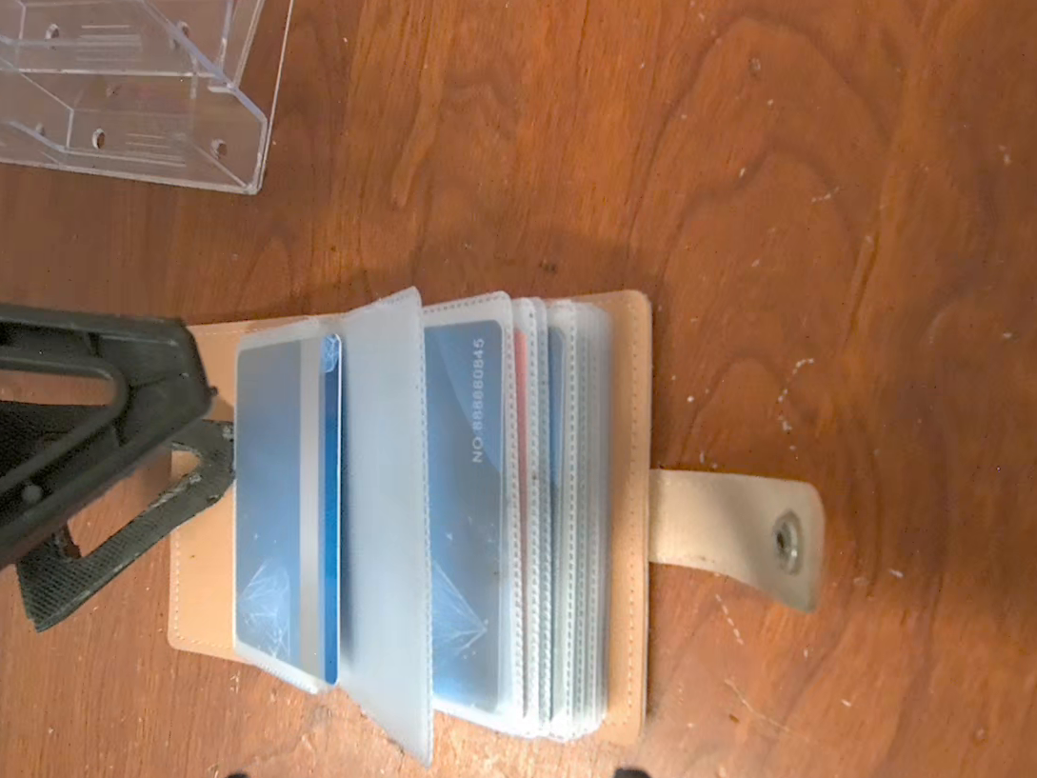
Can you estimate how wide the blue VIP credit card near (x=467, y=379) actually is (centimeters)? Roughly 1.8 centimeters.
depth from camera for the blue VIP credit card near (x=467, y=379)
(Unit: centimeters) Roughly 14.8 centimeters.
